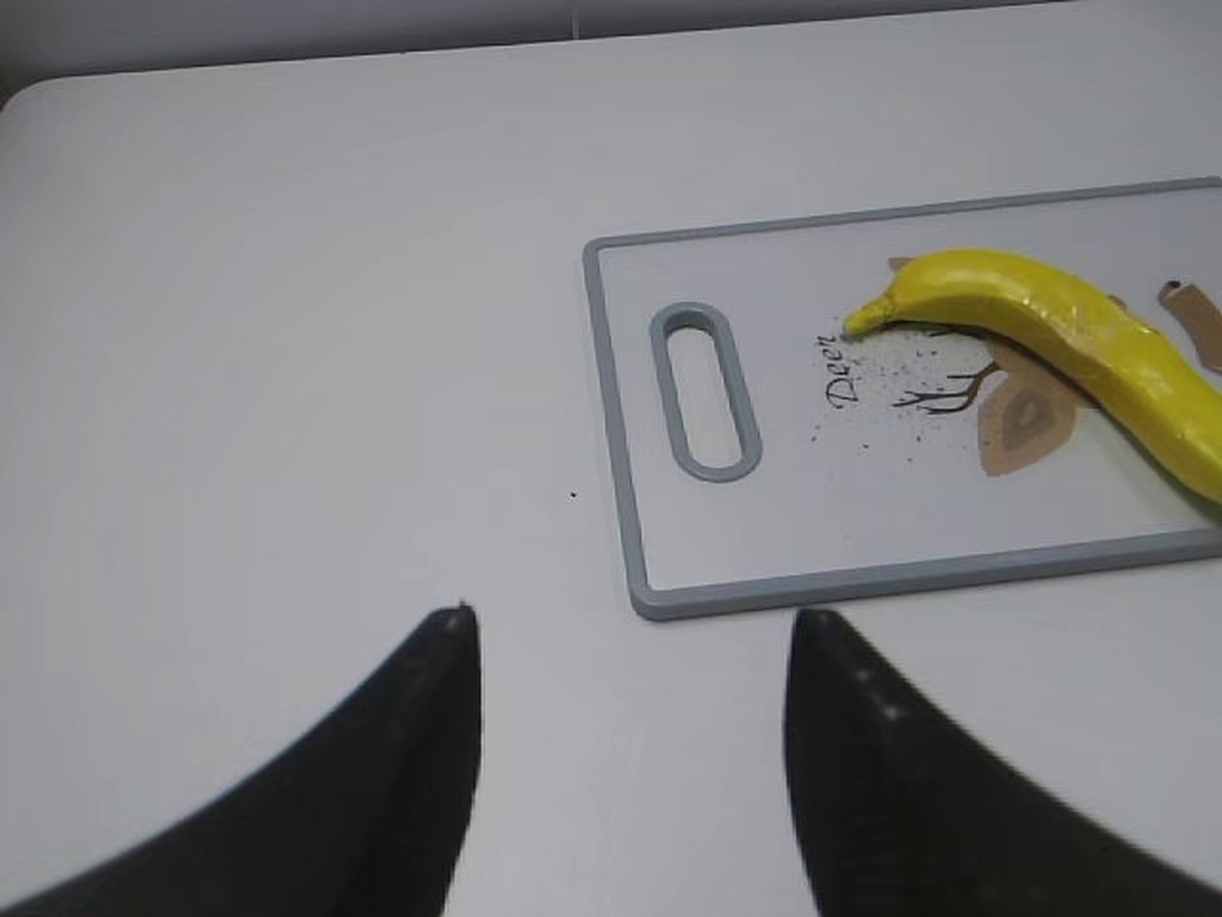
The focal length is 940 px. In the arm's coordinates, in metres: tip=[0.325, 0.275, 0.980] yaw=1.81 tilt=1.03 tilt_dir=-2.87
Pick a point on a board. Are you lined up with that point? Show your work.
Board: at (615, 383)
Where the gripper would land if lowered vertically: below the image
Error right in the image ≈ -0.014 m
Error up in the image ≈ 0.228 m
Image right, in the arm's axes = (cos(yaw), sin(yaw)) = (cos(1.81), sin(1.81)) = (-0.237, 0.972)
Image up, in the arm's axes = (-sin(yaw), cos(yaw)) = (-0.972, -0.237)
Move = error right × image right + error up × image up = -0.014 × (-0.237, 0.972) + 0.228 × (-0.972, -0.237) = (-0.218, -0.068) m
Goal = tip + move = (0.325, 0.275) + (-0.218, -0.068) = (0.107, 0.207) m
Distance to move = √((-0.218)² + (-0.068)²) = 0.228 m
Lined up (within 0.02 m)? 0.228 ≥ 0.02, so no
